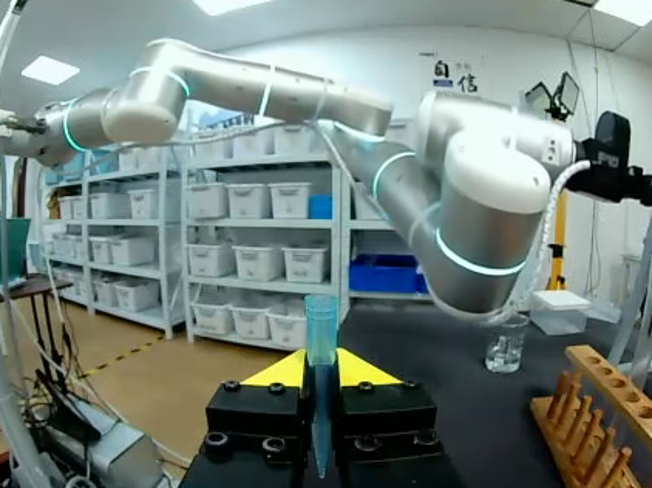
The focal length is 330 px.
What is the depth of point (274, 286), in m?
2.102
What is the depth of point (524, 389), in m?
0.351
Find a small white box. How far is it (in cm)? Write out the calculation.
Location: (249, 201)
Edges: (229, 201), (271, 201)
Size in pixels = 271 − 229 = 42 px
Real size ≈ 29.5 cm
Distance from the camera = focal length × real size ÷ size in pixels = 330 × 29.5 ÷ 42 = 231.8 cm
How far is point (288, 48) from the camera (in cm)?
257.2
